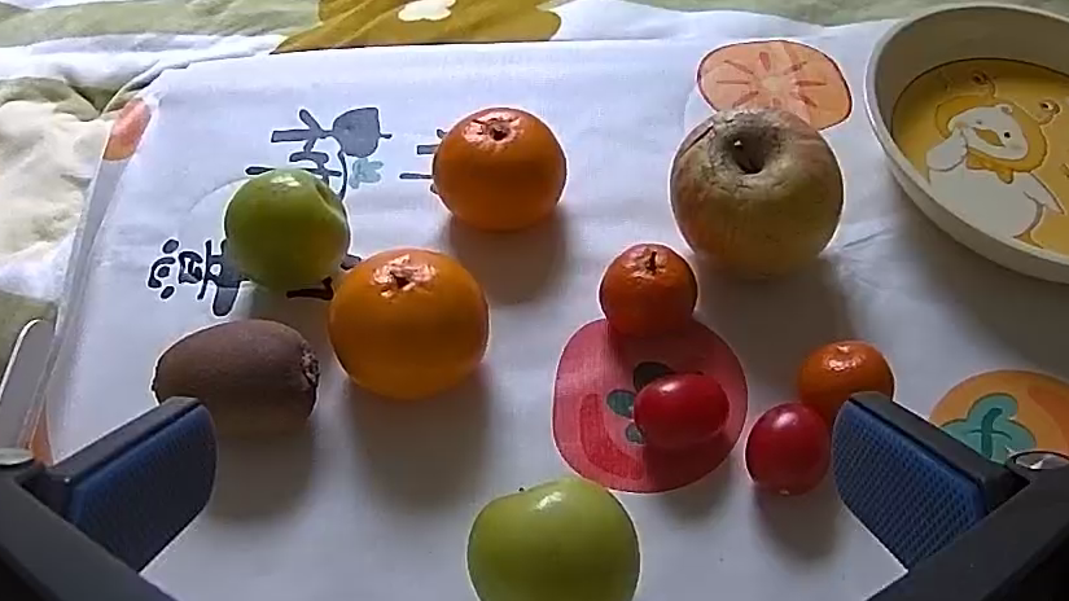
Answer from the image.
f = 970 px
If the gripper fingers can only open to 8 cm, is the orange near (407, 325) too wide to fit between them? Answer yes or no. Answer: No
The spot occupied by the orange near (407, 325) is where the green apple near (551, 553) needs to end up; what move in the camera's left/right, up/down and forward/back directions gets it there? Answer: Left 5.1 cm, up 6.0 cm, forward 7.1 cm
